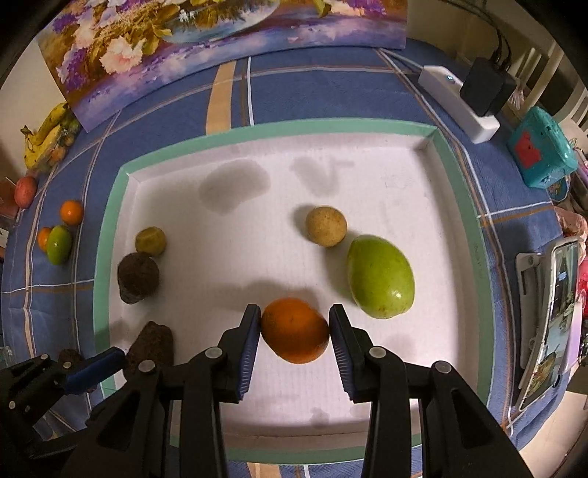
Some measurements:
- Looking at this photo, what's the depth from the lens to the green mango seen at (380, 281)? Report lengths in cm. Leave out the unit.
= 10.9
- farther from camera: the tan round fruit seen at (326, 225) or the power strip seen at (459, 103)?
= power strip
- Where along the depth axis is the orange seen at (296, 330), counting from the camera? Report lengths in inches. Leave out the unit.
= 3.9
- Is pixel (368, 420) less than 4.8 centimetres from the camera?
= no
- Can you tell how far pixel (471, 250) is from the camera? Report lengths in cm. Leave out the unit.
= 12.5
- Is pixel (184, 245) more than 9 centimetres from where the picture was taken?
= yes
